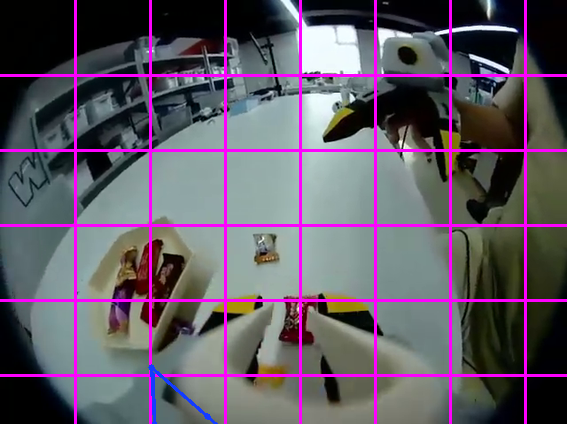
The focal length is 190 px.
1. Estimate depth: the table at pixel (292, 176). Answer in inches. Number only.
13.0
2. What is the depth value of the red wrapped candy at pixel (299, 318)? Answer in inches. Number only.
5.5
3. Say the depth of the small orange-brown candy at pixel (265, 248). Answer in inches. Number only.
8.1
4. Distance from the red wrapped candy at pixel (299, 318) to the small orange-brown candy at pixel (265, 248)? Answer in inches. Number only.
3.5
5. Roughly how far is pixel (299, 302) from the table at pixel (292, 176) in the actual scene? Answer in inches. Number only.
9.0
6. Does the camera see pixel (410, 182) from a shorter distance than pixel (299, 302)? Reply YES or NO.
NO
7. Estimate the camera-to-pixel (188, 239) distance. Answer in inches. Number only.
9.6
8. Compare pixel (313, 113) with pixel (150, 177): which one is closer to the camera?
pixel (150, 177)
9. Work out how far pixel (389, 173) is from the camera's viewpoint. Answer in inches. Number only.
11.8
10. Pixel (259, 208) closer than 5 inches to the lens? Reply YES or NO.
NO
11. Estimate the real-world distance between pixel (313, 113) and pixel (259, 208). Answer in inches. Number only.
25.5
